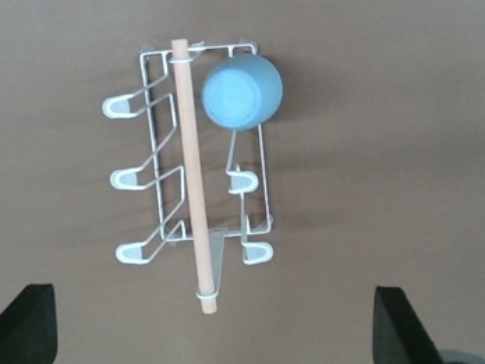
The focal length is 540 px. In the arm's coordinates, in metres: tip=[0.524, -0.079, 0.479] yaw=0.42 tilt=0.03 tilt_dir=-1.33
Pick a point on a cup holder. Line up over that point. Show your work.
Cup holder: at (128, 105)
Spot straight below the gripper: (242, 119)
Error right in the picture ≈ -0.099 m
Error up in the picture ≈ 0.034 m
Picture right, in the arm's axes = (cos(yaw), sin(yaw)) = (cos(0.42), sin(0.42)) = (0.913, 0.408)
Picture up, in the arm's axes = (-sin(yaw), cos(yaw)) = (-0.408, 0.913)
Move = error right * picture right + error up * picture up = -0.099 * (0.913, 0.408) + 0.034 * (-0.408, 0.913) = (-0.104, -0.009) m
Goal = tip + move = (0.524, -0.079) + (-0.104, -0.009) = (0.420, -0.088) m
Length of the move = sqrt((-0.104)^2 + (-0.009)^2) = 0.104 m
Lined up already (within 0.02 m)? 0.104 >= 0.02, so no
